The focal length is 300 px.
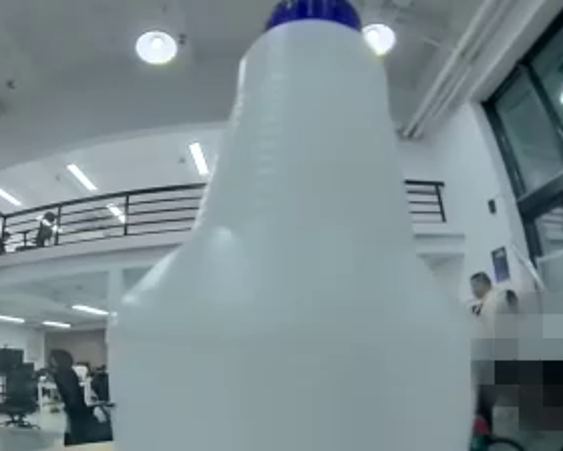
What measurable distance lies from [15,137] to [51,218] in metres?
1.466

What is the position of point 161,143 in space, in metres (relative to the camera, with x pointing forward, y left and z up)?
(4.866, 1.893, 1.386)

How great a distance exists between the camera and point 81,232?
3903mm

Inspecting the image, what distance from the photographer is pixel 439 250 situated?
3765 mm

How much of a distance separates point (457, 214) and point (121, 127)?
4.669m

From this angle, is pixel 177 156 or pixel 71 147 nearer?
pixel 71 147

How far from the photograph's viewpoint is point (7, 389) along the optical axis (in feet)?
9.717

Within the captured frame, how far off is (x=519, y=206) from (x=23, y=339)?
753.4 centimetres

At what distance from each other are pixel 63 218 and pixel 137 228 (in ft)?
4.185

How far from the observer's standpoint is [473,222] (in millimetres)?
3556

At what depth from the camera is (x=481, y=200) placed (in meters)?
3.420

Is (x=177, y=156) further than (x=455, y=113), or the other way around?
(x=177, y=156)

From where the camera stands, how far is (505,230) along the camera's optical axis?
301.3cm

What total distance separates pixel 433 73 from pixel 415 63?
328 mm

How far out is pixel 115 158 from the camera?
4904mm

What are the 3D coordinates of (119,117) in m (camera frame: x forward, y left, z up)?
(4.063, 2.206, 1.616)

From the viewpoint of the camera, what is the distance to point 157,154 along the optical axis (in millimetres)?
5058

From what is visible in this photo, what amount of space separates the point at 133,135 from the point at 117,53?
1.148 meters

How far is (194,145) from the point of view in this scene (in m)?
5.024

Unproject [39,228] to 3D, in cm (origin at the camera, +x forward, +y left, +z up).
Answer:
(378.1, 350.6, 16.8)

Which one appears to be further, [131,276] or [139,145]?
[139,145]
